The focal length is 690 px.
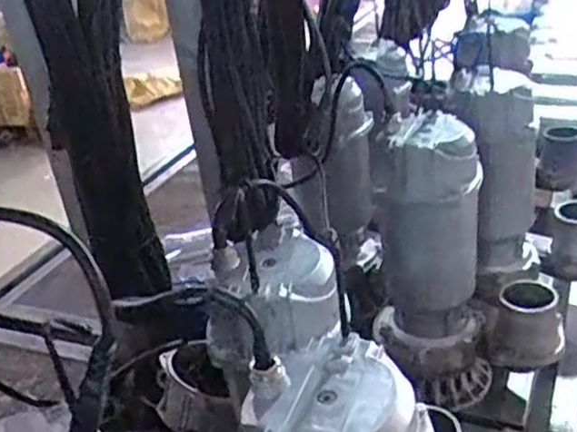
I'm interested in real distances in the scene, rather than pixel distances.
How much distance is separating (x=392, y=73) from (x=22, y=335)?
2.626 feet

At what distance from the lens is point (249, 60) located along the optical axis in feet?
2.33

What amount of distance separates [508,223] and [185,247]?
697mm

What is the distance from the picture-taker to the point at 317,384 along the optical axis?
0.48 metres

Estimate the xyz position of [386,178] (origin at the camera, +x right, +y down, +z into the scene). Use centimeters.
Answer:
(11.7, -4.5, 82.4)

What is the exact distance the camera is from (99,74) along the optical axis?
0.51 metres

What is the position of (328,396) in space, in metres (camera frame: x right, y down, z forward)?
(0.027, 0.123, 0.469)

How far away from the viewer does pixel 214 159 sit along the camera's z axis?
30.58 inches

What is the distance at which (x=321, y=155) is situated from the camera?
38.27 inches

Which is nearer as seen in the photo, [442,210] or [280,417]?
[280,417]

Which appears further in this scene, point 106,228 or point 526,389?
point 526,389

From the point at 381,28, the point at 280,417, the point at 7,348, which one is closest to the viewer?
the point at 280,417

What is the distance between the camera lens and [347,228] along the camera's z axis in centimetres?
115.5

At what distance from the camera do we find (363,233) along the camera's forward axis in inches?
47.63

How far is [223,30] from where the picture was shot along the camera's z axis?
690 millimetres

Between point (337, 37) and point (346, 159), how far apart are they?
0.808 ft

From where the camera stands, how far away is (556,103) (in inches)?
62.99

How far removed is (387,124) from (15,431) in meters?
0.57

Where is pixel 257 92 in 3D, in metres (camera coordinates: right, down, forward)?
(-0.033, -0.134, 0.741)

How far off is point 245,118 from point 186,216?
47.90 inches

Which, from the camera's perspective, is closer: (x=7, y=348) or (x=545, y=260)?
(x=545, y=260)

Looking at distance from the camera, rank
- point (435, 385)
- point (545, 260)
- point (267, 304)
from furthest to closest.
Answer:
point (545, 260) > point (435, 385) > point (267, 304)

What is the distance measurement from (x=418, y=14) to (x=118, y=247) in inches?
42.66
